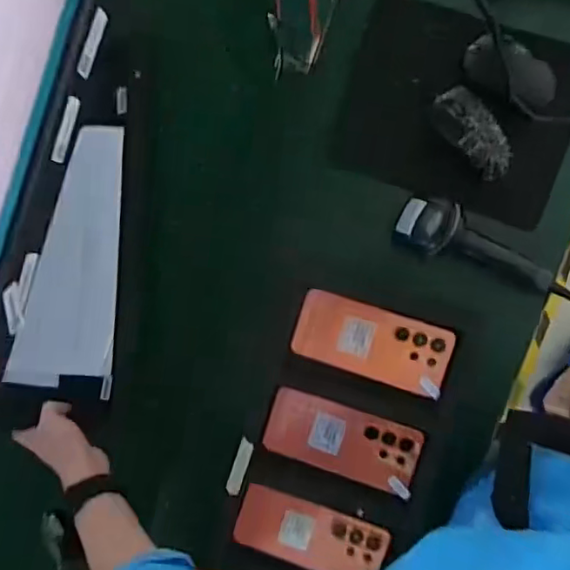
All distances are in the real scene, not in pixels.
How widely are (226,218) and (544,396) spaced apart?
942 mm

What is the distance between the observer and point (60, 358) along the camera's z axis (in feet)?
2.21

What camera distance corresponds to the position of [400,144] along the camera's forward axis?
26.09 inches

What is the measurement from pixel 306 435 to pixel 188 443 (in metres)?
0.14

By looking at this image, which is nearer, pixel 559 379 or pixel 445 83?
pixel 445 83

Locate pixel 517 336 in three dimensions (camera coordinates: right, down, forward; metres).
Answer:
(0.252, 0.056, 0.618)

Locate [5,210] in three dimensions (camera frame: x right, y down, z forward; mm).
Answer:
(-120, -32, 243)

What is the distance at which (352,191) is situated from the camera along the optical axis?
0.67 m

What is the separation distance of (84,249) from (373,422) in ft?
1.28

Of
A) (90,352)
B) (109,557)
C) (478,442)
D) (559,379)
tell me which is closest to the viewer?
(109,557)

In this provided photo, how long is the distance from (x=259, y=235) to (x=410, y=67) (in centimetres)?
25.7

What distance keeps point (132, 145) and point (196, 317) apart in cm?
21.4

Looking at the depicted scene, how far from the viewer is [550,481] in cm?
51.7

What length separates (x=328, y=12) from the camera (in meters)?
0.67

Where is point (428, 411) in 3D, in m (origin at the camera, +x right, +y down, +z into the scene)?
(0.158, 0.139, 0.623)

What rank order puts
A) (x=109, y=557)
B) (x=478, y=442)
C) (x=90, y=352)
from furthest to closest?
1. (x=90, y=352)
2. (x=478, y=442)
3. (x=109, y=557)

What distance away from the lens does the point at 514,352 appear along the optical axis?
2.060 ft

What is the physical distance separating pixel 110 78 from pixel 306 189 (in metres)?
0.25

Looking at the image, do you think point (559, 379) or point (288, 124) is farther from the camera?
point (559, 379)

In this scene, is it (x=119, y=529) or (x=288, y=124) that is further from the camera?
(x=288, y=124)

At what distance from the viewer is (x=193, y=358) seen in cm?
67.2

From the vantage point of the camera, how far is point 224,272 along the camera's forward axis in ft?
2.20

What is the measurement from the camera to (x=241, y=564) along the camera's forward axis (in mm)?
638
